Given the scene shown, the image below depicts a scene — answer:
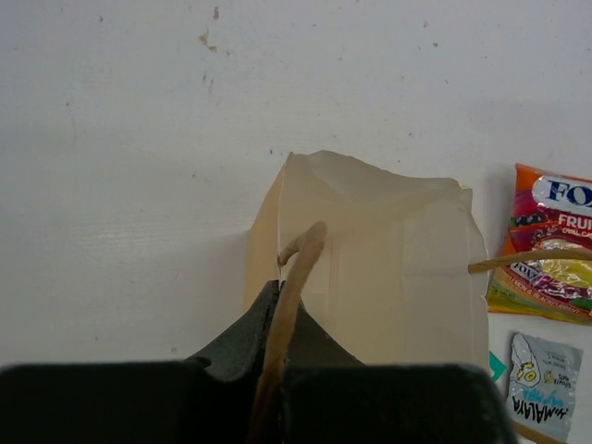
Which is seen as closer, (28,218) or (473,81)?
(28,218)

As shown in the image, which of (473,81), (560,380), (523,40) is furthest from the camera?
(523,40)

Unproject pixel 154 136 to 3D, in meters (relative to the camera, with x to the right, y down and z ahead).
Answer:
(-0.135, -0.081, 0.330)

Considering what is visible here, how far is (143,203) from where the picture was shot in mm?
318

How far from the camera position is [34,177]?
0.982 ft

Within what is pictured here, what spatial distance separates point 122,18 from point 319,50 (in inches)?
7.74

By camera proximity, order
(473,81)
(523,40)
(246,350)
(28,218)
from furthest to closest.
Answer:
1. (523,40)
2. (473,81)
3. (28,218)
4. (246,350)

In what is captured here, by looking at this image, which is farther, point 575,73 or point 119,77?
point 575,73

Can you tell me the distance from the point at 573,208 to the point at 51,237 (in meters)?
0.51

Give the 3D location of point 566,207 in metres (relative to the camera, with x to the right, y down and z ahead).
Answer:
(0.284, -0.019, 0.382)

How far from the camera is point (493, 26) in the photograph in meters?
0.46

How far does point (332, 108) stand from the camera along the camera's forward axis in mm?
380

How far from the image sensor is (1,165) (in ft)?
0.97

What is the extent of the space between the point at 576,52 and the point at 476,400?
63.4 centimetres

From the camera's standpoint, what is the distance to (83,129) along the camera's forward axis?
1.034 ft

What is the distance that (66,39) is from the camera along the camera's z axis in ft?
1.06

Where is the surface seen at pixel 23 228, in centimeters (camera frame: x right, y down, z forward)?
(-22.8, 0.2, 29.1)

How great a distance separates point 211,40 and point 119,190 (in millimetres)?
175

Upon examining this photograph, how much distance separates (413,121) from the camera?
404 mm

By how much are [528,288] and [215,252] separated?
1.065ft

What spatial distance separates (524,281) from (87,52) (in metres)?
0.49

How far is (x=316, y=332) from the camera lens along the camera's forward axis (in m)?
0.10

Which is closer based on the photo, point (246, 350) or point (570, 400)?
point (246, 350)
